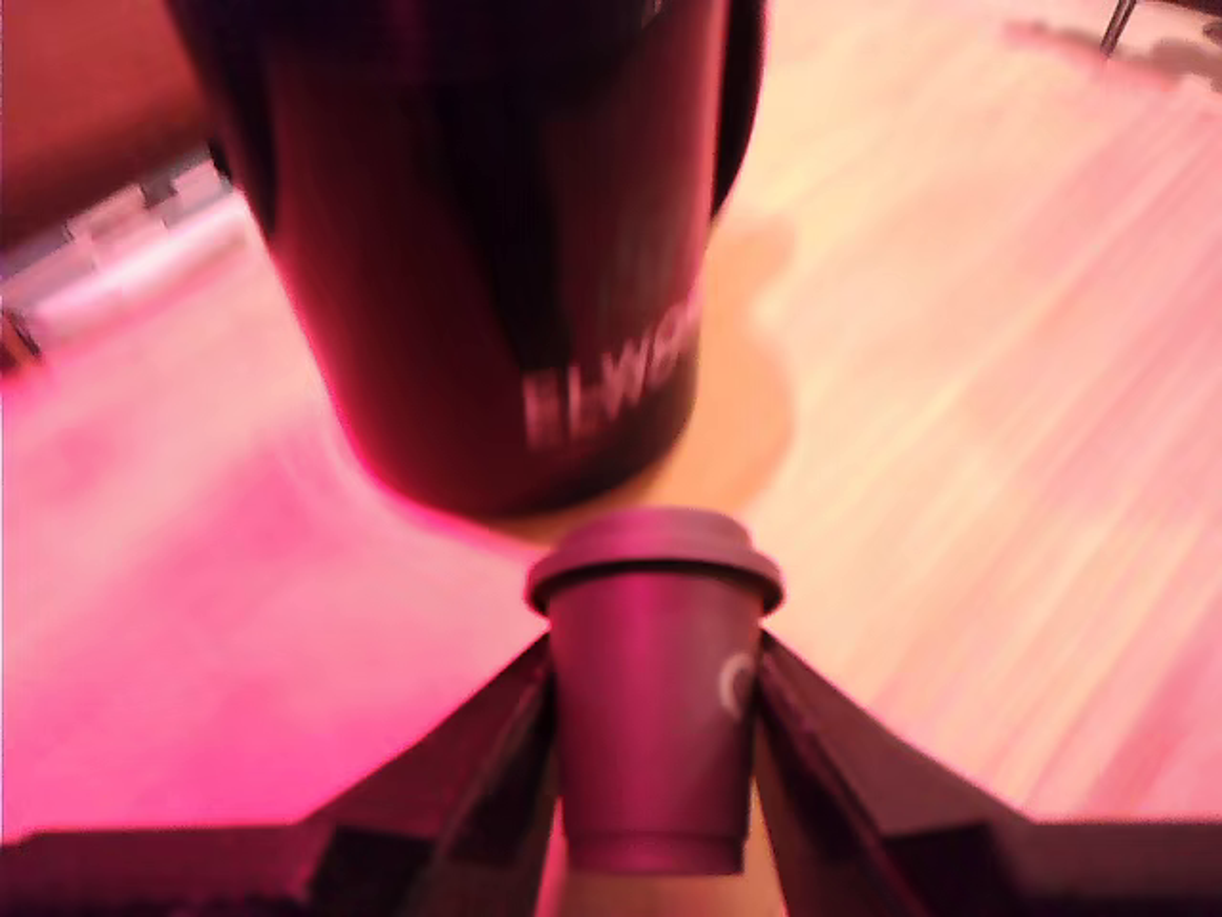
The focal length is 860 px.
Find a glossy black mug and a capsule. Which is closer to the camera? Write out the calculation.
Glossy black mug: at (487, 249), depth ≈ 12.2 cm
Capsule: at (655, 707), depth ≈ 9.8 cm
Comparison: 9.8 < 12.2
Answer: capsule
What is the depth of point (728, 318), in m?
0.209
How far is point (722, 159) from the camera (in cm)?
20.0
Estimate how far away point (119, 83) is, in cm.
33.4
